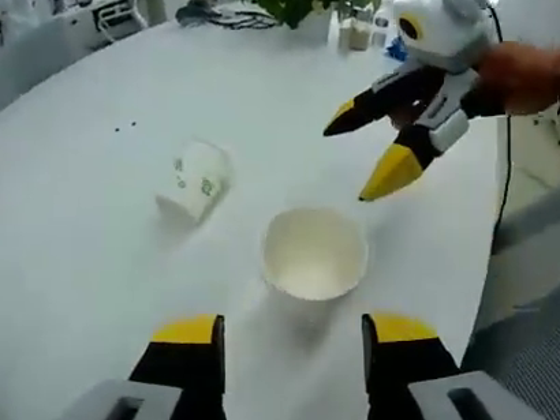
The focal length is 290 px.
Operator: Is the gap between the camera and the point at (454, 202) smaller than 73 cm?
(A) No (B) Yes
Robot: (B) Yes
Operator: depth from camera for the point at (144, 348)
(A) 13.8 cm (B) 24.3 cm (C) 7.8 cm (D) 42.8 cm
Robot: (B) 24.3 cm
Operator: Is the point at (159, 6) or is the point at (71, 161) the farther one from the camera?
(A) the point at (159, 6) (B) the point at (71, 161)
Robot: (A) the point at (159, 6)
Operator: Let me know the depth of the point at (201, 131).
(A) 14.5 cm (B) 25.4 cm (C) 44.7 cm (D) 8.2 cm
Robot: (C) 44.7 cm
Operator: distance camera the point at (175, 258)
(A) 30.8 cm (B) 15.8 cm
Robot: (A) 30.8 cm
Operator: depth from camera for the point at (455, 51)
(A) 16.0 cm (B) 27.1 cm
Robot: (A) 16.0 cm
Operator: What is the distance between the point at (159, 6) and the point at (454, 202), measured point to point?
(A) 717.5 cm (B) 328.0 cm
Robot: (B) 328.0 cm
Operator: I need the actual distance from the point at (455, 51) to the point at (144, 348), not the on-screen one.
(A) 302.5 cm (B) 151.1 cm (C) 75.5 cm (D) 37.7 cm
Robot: (D) 37.7 cm
